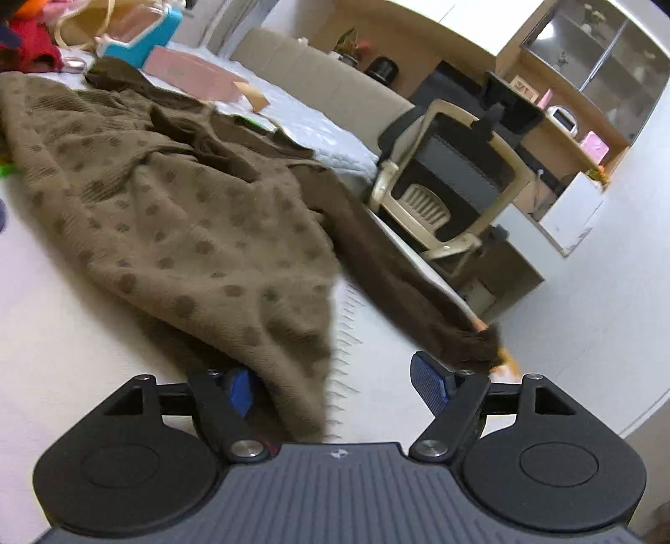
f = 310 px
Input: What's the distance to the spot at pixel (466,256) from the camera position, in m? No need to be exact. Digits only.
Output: 1.15
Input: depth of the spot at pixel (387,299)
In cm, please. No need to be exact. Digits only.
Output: 30
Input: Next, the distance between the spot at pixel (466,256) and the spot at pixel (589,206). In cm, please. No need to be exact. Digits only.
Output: 93
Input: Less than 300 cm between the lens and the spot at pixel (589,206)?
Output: Yes.
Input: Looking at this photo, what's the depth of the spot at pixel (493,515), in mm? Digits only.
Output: 35
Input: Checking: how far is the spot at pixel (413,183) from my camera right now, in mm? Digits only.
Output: 1197
